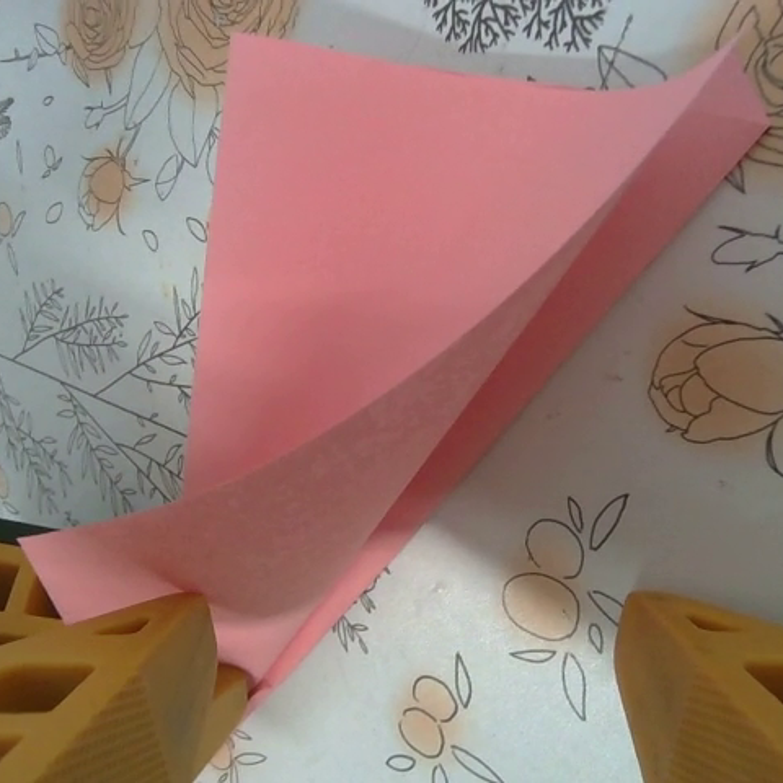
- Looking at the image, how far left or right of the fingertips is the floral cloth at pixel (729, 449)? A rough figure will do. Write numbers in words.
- Four centimetres to the right
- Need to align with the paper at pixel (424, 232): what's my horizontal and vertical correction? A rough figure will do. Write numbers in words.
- Zero centimetres to the right and five centimetres up
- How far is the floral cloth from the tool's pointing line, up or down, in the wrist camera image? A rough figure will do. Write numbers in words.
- Three centimetres up
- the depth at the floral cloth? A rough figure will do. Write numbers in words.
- Eight centimetres
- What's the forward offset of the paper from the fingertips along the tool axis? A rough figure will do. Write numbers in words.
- Three centimetres
